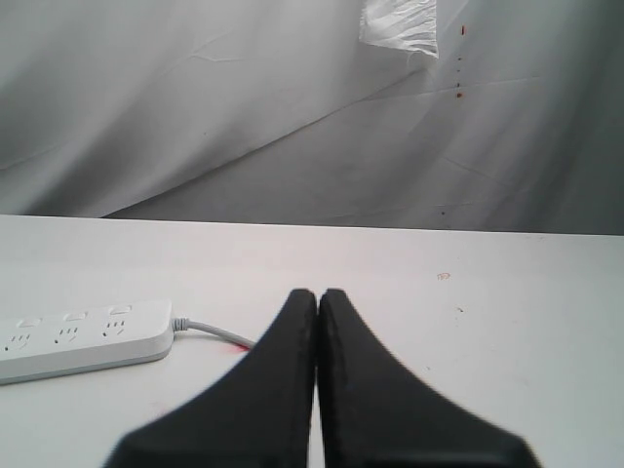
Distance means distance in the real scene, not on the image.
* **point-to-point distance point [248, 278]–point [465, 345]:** 260 mm
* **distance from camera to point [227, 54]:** 891 mm
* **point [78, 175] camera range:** 1005 mm
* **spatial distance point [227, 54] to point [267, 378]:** 888 mm
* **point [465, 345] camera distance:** 455 mm
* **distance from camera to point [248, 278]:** 583 mm
